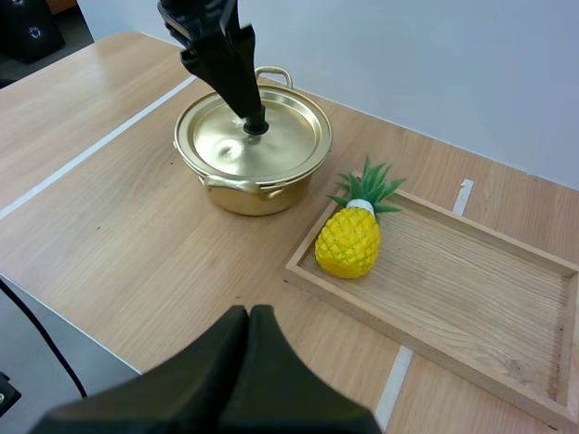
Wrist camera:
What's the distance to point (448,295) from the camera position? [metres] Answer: about 0.35 m
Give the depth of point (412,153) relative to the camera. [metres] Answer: about 0.49 m
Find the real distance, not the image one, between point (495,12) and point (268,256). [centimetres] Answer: about 35 cm
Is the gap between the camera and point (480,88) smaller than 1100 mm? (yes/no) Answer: yes
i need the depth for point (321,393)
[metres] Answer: about 0.06 m
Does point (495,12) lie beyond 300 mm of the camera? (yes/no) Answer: yes
